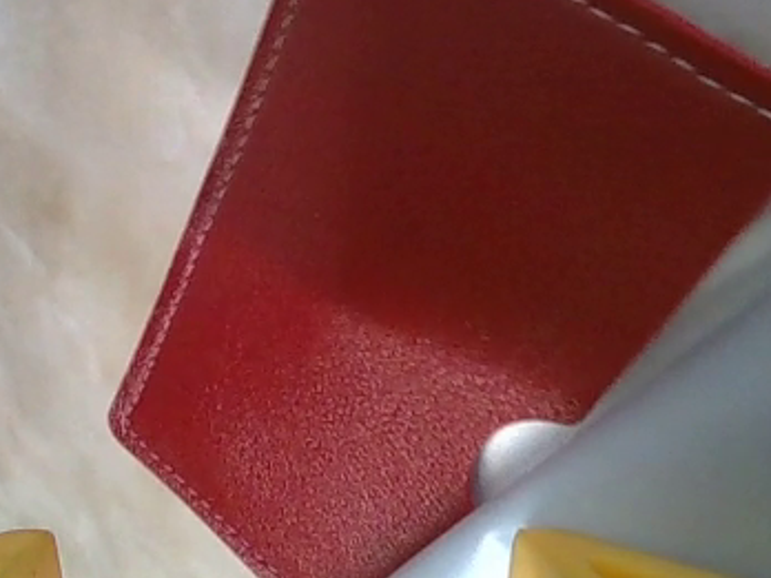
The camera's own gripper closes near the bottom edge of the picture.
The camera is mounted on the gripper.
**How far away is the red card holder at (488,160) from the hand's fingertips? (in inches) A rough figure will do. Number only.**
2

